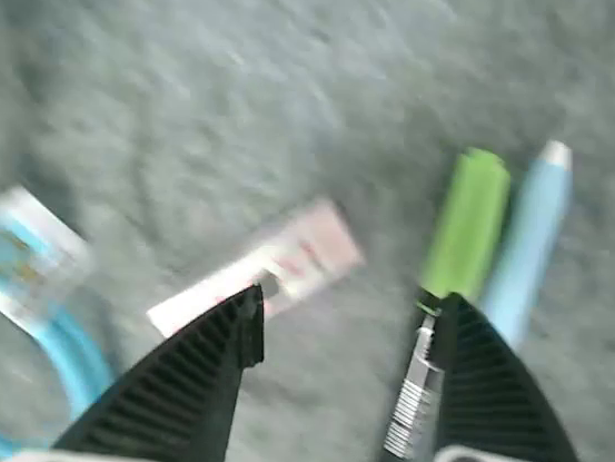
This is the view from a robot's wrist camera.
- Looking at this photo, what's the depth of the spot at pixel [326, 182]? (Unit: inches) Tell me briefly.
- Estimated at 5.7 inches.
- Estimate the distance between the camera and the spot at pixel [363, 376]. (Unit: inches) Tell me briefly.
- Approximately 6.3 inches.
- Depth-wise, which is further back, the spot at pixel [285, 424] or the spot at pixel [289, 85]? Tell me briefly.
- The spot at pixel [285, 424], I'd say.
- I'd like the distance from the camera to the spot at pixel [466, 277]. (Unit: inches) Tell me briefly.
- 5.6 inches or so.
